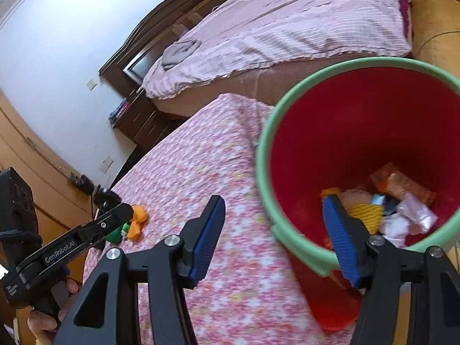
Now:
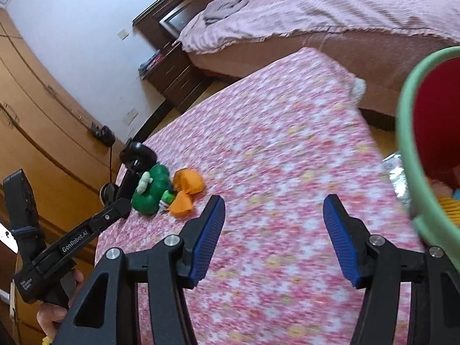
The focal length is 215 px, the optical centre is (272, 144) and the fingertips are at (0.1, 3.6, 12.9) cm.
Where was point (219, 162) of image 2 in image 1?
[157, 198]
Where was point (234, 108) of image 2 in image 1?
[169, 154]
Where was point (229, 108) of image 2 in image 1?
[166, 154]
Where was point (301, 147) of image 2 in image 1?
[201, 180]
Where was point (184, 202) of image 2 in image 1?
[135, 229]
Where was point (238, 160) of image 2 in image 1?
[167, 194]
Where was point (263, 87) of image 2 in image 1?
[188, 134]
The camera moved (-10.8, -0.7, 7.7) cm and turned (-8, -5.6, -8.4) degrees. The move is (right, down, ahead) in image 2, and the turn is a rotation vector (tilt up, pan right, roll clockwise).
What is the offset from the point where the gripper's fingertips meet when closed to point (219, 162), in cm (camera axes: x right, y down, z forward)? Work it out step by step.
In image 1: (157, 198)
Lens distortion: too large to triangulate
Depth by eye ≈ 28.9 cm
Right of the camera ≈ -7.3 cm
Down from the camera ≈ 2.5 cm
From the fingertips = (right, down, depth) - fingertips = (-7.3, 2.5, 28.9) - (0.1, 3.6, 12.9) = (-7.4, -1.1, 16.0) cm
Is that point where the fingertips would close? no
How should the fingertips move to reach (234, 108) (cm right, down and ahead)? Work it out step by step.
In image 1: (169, 154)
Lens distortion: too large to triangulate
Depth by eye ≈ 35.5 cm
Right of the camera ≈ -6.4 cm
Down from the camera ≈ -6.1 cm
From the fingertips = (right, down, depth) - fingertips = (-6.4, -6.1, 35.5) - (0.1, 3.6, 12.9) = (-6.5, -9.7, 22.6) cm
Is that point where the fingertips would close? no
